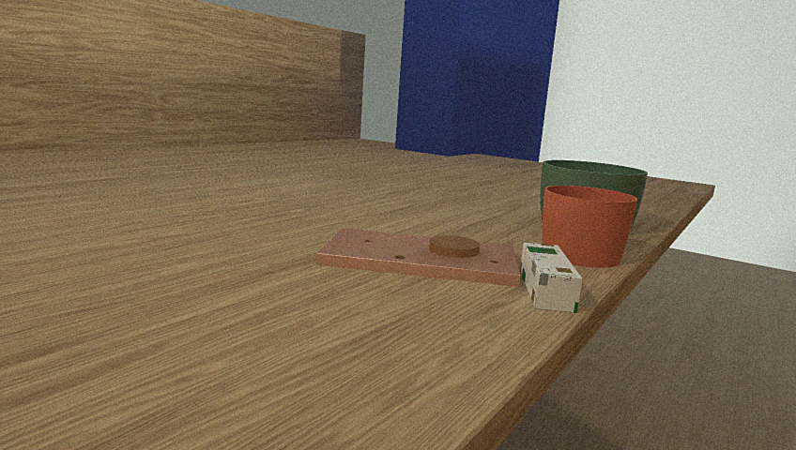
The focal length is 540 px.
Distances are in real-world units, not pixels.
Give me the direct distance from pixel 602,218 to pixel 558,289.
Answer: 15 cm
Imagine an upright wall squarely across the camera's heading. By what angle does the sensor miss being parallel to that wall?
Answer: 14 degrees
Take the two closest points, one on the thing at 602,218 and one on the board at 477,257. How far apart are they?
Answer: 4 cm
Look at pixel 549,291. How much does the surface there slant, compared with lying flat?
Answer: 90 degrees
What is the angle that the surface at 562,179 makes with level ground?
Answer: 88 degrees
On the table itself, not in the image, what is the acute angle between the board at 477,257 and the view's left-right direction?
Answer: 8 degrees
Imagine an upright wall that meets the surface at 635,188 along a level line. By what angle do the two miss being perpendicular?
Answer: 88 degrees
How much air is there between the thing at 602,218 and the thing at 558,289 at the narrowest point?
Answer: 5 cm
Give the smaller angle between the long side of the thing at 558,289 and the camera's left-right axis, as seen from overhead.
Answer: 85 degrees
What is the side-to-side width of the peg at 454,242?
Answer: 5 cm
